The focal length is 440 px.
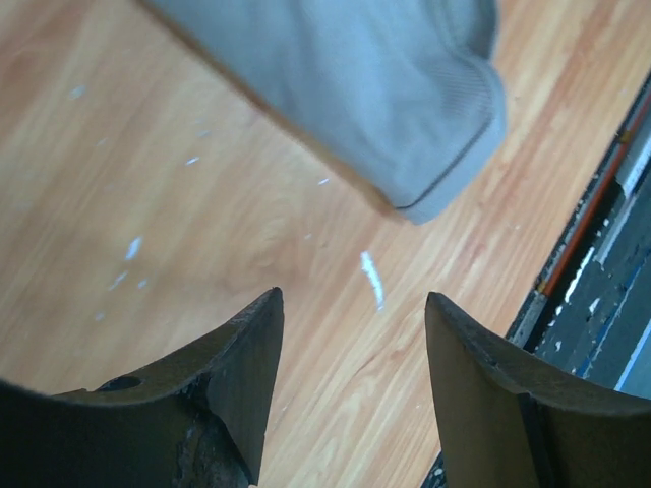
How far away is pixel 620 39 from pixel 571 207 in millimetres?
107

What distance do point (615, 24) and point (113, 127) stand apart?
0.925ft

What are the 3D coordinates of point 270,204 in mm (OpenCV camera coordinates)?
(-22, -16, 182)

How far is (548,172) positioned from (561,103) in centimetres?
4.0

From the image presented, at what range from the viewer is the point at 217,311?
7.18 inches

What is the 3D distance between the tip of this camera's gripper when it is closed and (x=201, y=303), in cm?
6.6

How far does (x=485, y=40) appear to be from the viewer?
19.4 centimetres

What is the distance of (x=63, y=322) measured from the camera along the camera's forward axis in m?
0.159

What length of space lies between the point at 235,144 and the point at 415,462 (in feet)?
0.683

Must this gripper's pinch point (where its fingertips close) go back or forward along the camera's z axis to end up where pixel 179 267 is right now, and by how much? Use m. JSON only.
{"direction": "forward", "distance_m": 0.023}

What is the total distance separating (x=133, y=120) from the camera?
6.08 inches

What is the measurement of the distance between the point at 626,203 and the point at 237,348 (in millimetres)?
315

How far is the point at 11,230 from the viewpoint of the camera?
5.77 inches

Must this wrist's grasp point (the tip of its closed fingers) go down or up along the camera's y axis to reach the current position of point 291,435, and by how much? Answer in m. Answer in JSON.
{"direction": "down", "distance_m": 0.074}

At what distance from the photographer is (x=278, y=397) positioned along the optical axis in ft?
0.670

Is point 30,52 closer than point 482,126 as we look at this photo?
Yes

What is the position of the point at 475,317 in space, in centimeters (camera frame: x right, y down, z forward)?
(8.8, 4.3, 25.2)

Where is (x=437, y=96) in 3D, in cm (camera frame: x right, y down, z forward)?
(4.7, -6.1, 17.9)

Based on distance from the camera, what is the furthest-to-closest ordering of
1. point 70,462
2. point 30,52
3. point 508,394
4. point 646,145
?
1. point 646,145
2. point 30,52
3. point 508,394
4. point 70,462

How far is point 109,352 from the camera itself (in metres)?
0.168

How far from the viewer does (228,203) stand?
0.574 feet

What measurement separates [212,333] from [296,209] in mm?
92

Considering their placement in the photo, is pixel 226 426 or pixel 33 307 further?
pixel 33 307

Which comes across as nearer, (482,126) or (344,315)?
(482,126)

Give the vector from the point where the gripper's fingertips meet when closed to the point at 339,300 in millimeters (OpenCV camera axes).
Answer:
(-3, 8, 59)

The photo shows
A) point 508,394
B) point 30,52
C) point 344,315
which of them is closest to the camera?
point 508,394

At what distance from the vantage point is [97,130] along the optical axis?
0.151m
